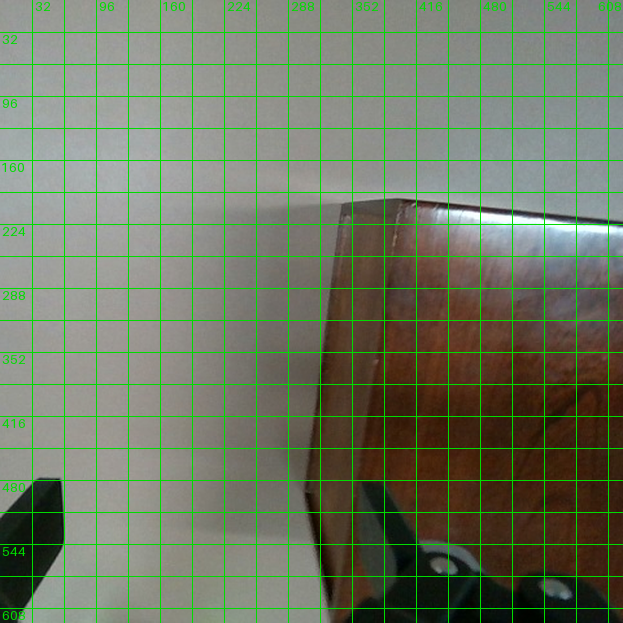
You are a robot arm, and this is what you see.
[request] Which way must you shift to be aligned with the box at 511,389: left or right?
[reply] right
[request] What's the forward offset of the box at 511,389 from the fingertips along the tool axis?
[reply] 195 mm
